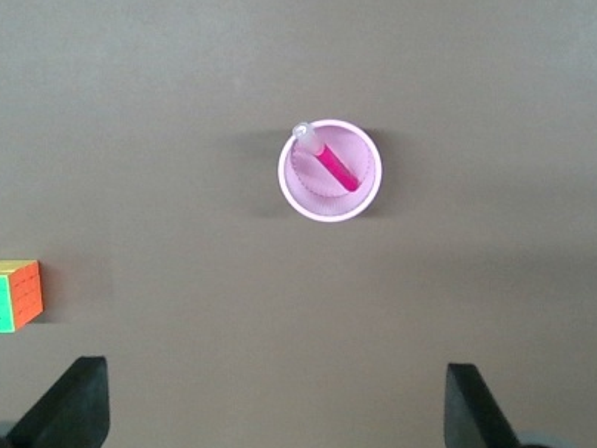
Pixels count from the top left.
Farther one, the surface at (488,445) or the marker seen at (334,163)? the marker seen at (334,163)
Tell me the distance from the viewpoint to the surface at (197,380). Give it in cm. approximately 65.2 centimeters
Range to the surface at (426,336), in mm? approximately 622 millimeters
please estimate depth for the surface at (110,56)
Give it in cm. approximately 58.5 centimeters
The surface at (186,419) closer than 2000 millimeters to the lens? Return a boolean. true
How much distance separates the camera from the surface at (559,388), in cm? approximately 62.3 centimeters
